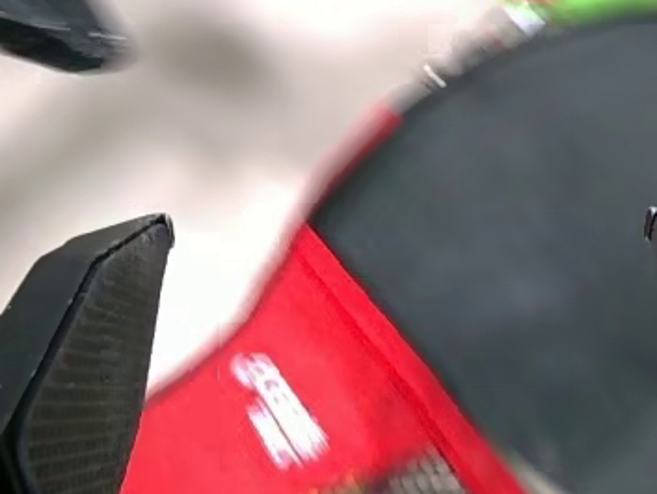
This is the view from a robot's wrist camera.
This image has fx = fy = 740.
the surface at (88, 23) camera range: 211 mm
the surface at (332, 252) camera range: 236 mm
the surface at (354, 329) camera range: 222 mm
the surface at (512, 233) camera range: 219 mm
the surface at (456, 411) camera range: 201 mm
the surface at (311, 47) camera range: 328 mm
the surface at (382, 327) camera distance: 219 mm
